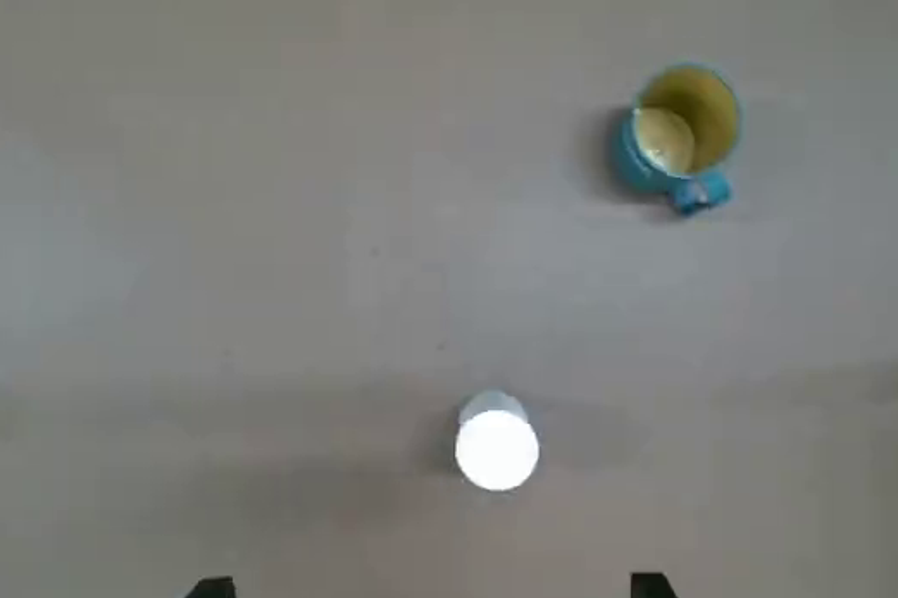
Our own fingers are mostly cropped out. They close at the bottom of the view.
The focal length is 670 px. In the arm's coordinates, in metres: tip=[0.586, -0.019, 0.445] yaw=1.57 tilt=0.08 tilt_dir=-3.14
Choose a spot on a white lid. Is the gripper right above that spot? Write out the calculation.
White lid: at (495, 445)
Going straight down, the gripper lands at: (468, 389)
Offset right in the image ≈ 0.021 m
Offset up in the image ≈ -0.029 m
Image right, in the arm's axes = (cos(yaw), sin(yaw)) = (cos(1.57), sin(1.57)) = (0.001, 1.000)
Image up, in the arm's axes = (-sin(yaw), cos(yaw)) = (-1.000, 0.001)
Move = offset right × image right + offset up × image up = 0.021 × (0.001, 1.000) + (-0.029) × (-1.000, 0.001) = (0.029, 0.021) m
New position = tip + move = (0.586, -0.019) + (0.029, 0.021) = (0.615, 0.002) m
Length of the move = √(0.029² + 0.021²) = 0.036 m
Lined up (within 0.02 m)? 0.036 ≥ 0.02, so no
